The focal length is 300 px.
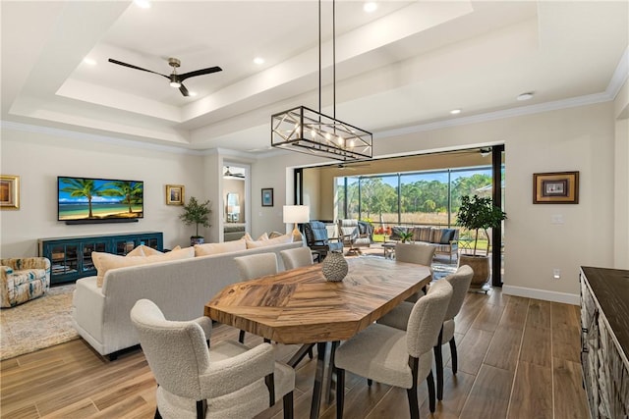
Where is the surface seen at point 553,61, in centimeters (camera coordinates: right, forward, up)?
(223, 278, 139)

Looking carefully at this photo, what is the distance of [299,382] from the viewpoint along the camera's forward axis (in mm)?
2205

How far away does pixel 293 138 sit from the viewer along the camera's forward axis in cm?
224

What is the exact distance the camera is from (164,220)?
21.9 ft

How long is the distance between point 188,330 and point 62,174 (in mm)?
5906

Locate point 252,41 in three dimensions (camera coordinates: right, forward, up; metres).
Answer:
(-0.72, 3.43, 1.93)

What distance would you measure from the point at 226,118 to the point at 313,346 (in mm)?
4287

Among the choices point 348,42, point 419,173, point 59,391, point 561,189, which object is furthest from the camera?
point 419,173

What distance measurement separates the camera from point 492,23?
2.71 metres

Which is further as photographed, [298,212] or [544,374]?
[298,212]

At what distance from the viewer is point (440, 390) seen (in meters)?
2.01

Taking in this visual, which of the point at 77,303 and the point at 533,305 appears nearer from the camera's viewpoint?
the point at 77,303

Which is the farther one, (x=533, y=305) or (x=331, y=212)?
(x=331, y=212)

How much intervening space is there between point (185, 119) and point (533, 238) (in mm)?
6005

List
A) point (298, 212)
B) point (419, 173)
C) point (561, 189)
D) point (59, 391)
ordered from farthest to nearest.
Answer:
point (419, 173), point (298, 212), point (561, 189), point (59, 391)

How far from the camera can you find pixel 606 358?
4.16 ft

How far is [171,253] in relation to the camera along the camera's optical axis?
2.88 m

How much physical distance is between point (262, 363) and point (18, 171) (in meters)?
5.98

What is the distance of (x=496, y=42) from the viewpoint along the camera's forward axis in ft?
9.11

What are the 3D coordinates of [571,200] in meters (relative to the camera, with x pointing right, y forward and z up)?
(3.30, 3.83, 0.11)

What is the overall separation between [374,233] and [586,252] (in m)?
5.89

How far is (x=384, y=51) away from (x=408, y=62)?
350 millimetres

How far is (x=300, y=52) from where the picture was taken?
3.64 m
